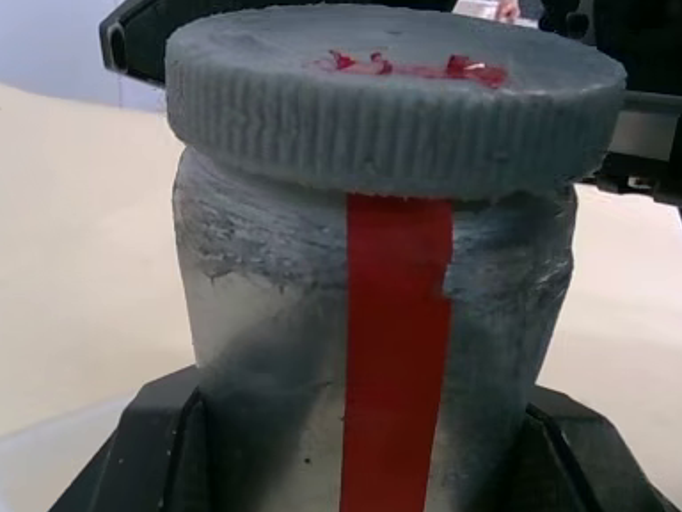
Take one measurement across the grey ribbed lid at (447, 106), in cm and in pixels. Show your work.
True size ≈ 4.2 cm
Opposite edges: (168, 81), (614, 121)
Apparent size = √((614 − 168)² + (121 − 81)²) = 448 px
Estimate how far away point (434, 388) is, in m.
0.069
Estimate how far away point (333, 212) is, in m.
0.063
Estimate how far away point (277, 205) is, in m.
0.064
